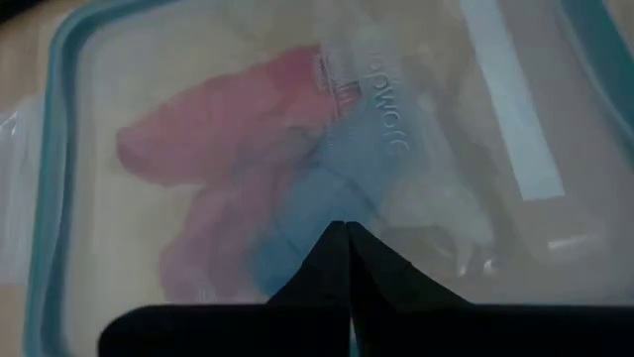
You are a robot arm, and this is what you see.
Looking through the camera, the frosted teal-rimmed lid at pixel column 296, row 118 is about 21.2cm away.
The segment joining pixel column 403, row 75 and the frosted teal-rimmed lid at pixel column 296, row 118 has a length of 7.4cm.
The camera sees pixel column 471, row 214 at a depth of 17.3cm.
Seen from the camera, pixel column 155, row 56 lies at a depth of 25.7cm.
